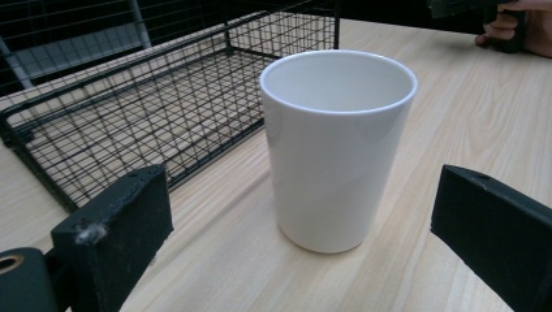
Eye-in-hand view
<question>Work out how much farther the spot at (507, 57) lies from the camera than the spot at (86, 156) does. I need it in millimeters. Just the number.</question>
<answer>139</answer>
<question>Tell me which of the spot at (33, 183) and the spot at (163, 120) is more distant from the lens.</question>
<answer>spot at (163, 120)</answer>
<question>If I'm looking through this camera, how far away is the spot at (164, 113)? I need it in millimeters. Just the number.</question>
<answer>318</answer>
<question>camera to the spot at (392, 139) distance pls
I need it in millimeters. Just the number.</question>
<answer>121</answer>
<question>What depth does the camera see the spot at (290, 76) at? I need it in millimeters. Just the number.</question>
<answer>160</answer>
